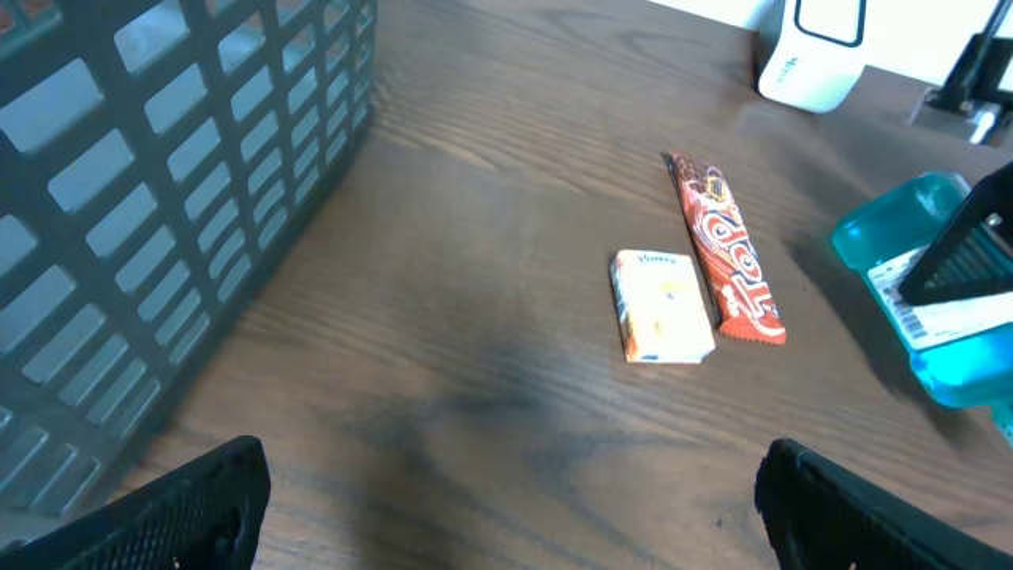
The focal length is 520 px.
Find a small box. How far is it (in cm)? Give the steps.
Position in the image: (659, 301)
Edge pixels: (652, 251), (672, 362)
Apparent span = √((672 - 652)² + (362 - 251)²) = 113 px
Physical span ≈ 7.6 cm
Depth = focal length · physical span / apparent span = 520 · 7.6 / 113 = 35.0 cm
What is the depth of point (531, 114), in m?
0.442
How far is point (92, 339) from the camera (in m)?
0.175
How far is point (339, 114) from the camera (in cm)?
30.3
